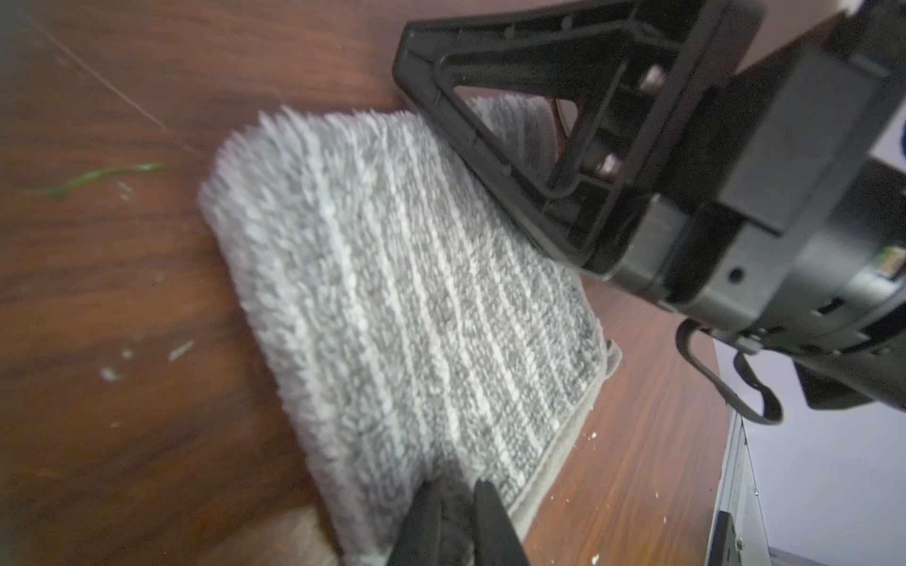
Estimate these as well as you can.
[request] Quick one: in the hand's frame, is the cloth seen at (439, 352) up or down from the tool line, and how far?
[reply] up by 2.6cm
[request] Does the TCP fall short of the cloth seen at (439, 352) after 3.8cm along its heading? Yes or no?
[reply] no
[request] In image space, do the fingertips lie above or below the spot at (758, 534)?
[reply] above
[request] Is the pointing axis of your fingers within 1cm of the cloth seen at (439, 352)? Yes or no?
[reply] no
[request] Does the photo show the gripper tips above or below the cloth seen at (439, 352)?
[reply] below
